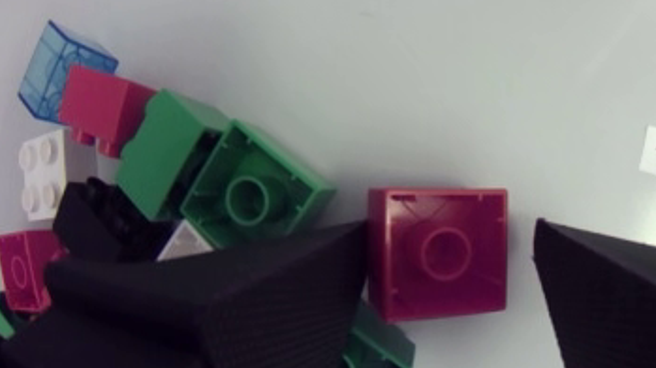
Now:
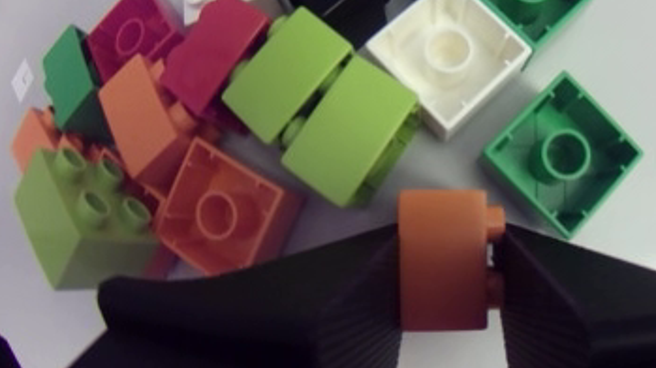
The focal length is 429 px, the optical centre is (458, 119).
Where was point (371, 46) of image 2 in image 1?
hidden
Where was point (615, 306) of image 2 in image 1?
on the gripper
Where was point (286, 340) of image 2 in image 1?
on the gripper
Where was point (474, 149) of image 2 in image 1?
hidden
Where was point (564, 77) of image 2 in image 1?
hidden
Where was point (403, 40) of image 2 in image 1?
hidden
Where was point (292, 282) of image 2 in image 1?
on the gripper
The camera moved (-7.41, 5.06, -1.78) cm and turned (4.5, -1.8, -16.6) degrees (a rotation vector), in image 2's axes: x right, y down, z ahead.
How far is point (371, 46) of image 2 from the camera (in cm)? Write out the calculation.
Match in image 1: hidden, so can't triangulate
Estimated depth ≈ 10.8 cm
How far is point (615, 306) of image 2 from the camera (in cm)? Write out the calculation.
Match in image 1: it moves with the camera, so can't triangulate
Estimated depth ≈ 4.5 cm
